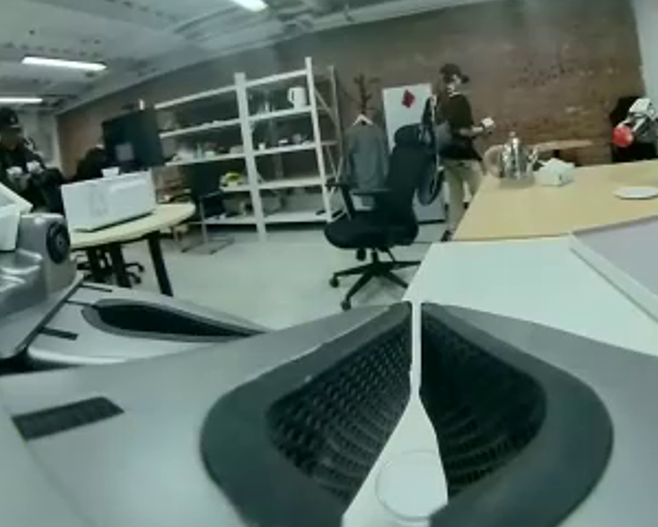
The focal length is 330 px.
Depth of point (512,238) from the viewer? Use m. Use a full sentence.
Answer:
The z-distance from the camera to point (512,238) is 0.740 m.
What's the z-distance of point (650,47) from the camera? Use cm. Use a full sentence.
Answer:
The z-distance from the camera to point (650,47) is 186.0 cm.
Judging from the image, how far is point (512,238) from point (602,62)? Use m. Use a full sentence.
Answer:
The straight-line distance between point (512,238) and point (602,62) is 3.575 m.
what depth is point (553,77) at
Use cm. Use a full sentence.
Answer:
From where the picture was taken, point (553,77) is about 265.6 cm away.
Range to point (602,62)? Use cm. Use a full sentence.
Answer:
Point (602,62) has a depth from the camera of 233.7 cm.
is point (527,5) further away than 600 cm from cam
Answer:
No
